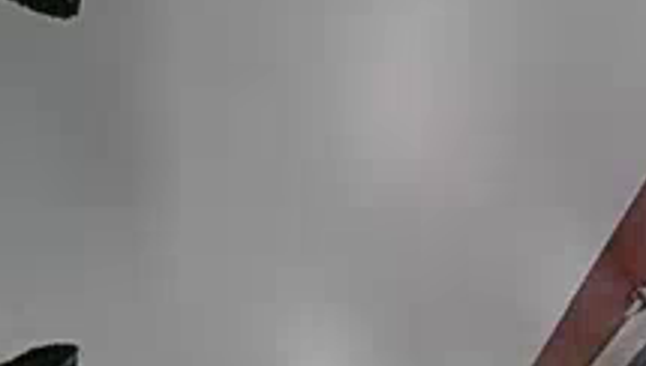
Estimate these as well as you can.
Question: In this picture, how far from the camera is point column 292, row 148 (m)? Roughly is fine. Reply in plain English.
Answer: 0.33 m, roughly.

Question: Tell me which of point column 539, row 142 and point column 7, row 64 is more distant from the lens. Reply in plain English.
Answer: Looks like point column 539, row 142.

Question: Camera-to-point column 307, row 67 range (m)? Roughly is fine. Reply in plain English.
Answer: The camera is 0.30 m from point column 307, row 67.

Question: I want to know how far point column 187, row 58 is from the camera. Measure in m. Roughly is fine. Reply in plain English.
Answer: 0.27 m or so.

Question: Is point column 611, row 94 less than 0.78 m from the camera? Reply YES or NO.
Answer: YES

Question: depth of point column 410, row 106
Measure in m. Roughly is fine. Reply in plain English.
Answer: It's 0.35 m away.

